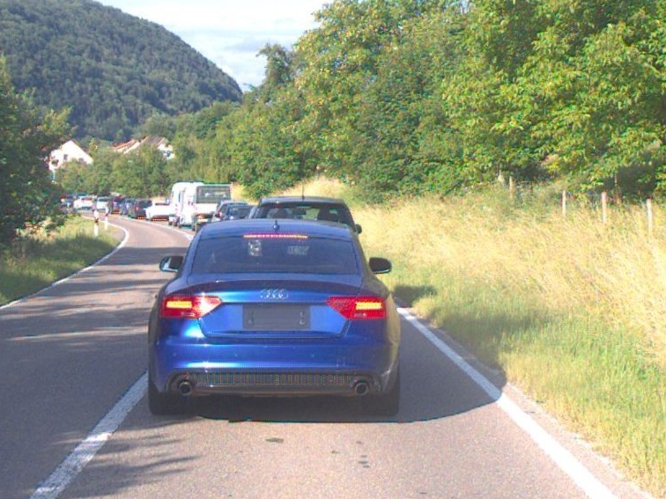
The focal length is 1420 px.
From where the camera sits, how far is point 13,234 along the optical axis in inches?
1518

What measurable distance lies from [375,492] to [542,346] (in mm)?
7174

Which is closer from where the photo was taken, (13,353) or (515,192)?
(13,353)

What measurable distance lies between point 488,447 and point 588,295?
9.40 m

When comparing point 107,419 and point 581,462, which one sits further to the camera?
point 107,419

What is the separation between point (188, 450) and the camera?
29.4 feet

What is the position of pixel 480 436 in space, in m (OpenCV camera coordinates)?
(0.99, 1.20, 9.60)

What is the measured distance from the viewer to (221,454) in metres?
9.12

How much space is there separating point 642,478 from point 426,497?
140 cm

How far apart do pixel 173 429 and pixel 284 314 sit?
3.64 ft

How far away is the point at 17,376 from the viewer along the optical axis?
12.5m

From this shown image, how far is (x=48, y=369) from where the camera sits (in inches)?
515

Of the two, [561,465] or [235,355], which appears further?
[235,355]

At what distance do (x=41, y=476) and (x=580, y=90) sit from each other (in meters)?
22.9

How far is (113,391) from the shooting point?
11.6m

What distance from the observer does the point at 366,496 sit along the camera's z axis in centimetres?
779

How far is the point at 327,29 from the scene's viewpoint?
6593 centimetres

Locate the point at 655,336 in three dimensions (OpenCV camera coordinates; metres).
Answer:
(3.00, 0.77, 13.19)

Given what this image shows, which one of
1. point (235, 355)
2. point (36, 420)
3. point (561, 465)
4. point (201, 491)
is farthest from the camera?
point (36, 420)

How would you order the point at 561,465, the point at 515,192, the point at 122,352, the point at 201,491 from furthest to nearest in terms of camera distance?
the point at 515,192, the point at 122,352, the point at 561,465, the point at 201,491

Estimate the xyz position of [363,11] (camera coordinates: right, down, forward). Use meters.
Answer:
(1.42, -10.47, 65.26)

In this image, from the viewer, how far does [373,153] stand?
57.7m

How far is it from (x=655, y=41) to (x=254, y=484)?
23688mm
